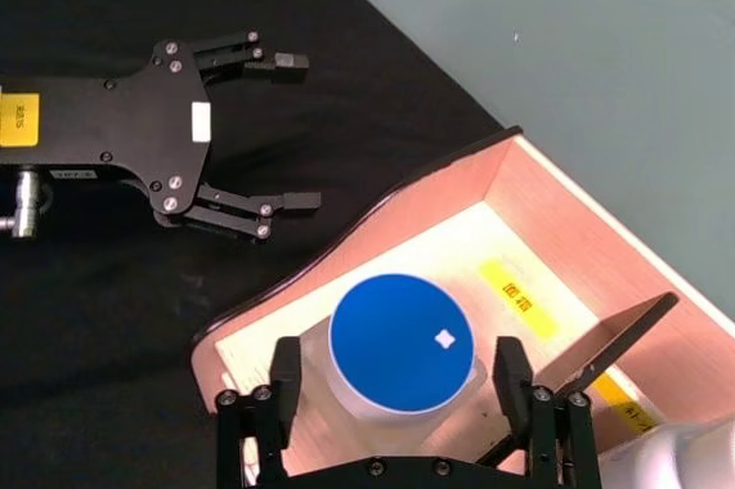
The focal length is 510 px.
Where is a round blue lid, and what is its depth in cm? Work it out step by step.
Position in the image: (399, 332)
Edge pixels: (341, 303), (463, 384)
Size in the image = √((463 - 341)² + (384 - 303)²) = 146 px
True size ≈ 4.6 cm
Distance = focal length × true size / size in the image = 510 × 4.6 / 146 = 16.1 cm
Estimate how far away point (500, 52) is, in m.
0.473
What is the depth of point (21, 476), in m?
0.251
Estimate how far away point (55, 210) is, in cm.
35.3
